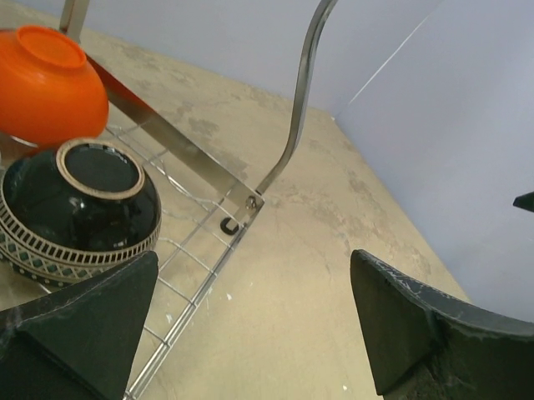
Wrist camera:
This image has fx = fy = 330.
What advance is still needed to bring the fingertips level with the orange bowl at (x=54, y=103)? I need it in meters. 0.148
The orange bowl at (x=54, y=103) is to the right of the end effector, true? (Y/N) N
